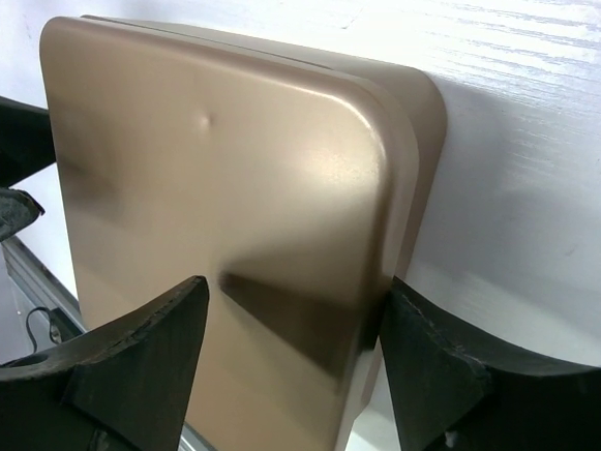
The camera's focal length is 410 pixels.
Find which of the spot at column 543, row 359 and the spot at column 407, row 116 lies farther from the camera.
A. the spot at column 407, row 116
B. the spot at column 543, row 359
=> A
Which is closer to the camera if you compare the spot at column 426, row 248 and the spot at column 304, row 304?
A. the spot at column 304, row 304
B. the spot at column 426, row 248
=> A
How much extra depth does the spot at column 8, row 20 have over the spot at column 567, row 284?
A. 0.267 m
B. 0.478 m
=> A
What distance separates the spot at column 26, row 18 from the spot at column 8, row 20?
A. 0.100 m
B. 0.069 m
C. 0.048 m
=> C
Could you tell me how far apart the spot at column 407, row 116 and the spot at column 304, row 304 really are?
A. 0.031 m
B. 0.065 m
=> B
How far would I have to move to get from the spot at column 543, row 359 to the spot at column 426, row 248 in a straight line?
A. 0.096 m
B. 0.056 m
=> A
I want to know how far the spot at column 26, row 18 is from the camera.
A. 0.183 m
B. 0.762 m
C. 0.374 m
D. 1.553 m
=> C
